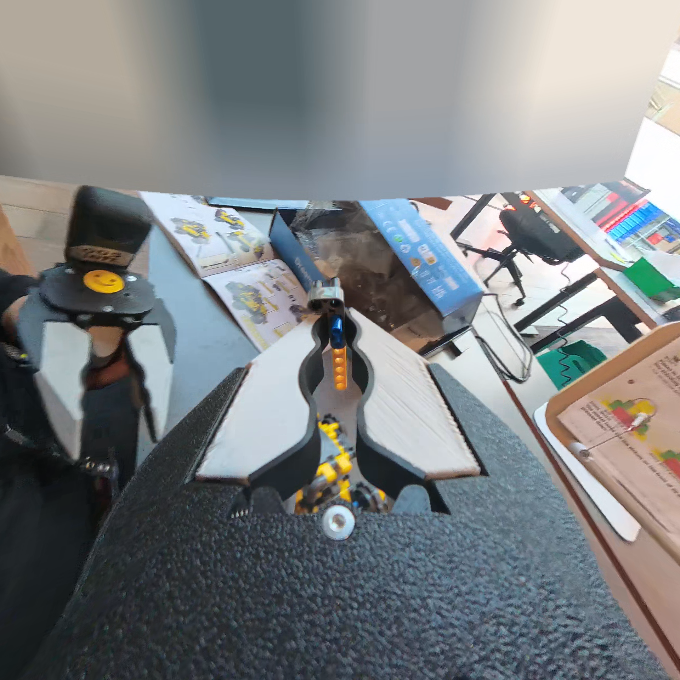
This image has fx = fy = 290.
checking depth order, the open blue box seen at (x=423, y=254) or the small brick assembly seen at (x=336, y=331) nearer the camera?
small brick assembly

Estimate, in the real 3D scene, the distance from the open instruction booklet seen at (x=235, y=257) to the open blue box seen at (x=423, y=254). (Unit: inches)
11.0

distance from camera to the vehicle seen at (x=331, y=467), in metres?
0.266

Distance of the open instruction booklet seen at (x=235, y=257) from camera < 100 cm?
Yes

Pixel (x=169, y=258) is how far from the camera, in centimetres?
39.5

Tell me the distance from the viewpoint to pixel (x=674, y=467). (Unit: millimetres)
389

